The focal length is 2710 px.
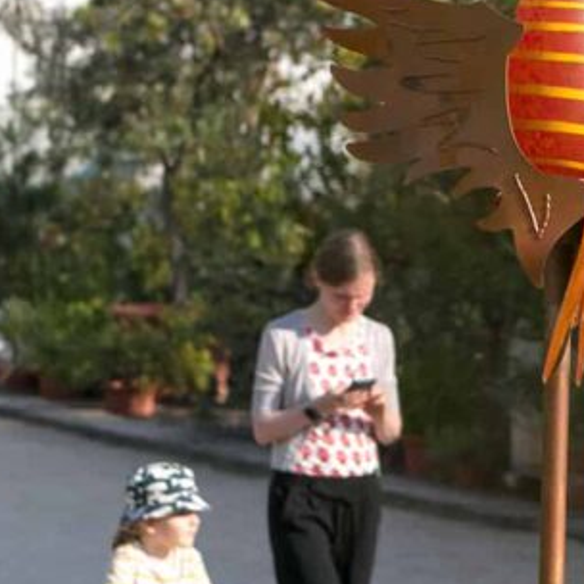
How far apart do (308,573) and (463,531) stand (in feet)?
19.1

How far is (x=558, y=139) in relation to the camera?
5.04 m

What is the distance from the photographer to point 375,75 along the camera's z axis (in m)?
5.23

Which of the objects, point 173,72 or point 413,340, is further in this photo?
point 173,72

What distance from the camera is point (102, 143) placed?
24.1m

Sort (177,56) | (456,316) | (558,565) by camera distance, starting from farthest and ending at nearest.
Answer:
1. (177,56)
2. (456,316)
3. (558,565)

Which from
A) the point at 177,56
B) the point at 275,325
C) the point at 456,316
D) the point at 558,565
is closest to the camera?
the point at 558,565

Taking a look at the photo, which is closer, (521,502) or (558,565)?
(558,565)

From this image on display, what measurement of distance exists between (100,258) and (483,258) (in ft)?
27.5

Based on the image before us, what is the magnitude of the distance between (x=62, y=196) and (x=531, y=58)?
24904mm

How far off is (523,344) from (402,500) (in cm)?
108

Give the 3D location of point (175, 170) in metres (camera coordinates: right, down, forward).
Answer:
(-0.87, -0.92, 20.31)

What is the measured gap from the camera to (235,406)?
18.4 meters

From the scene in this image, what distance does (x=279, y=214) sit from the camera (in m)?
17.7

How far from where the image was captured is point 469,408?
15325mm

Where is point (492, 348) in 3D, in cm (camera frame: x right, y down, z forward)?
(111, 31, 1505)

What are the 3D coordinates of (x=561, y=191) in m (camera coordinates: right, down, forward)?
(0.50, -0.19, 5.03)

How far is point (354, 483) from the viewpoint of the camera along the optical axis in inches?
322

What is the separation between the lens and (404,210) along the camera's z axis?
15.1 meters

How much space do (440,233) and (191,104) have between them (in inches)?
269

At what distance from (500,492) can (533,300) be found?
3.76ft

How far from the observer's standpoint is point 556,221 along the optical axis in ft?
16.5

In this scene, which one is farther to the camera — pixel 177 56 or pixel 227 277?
pixel 177 56
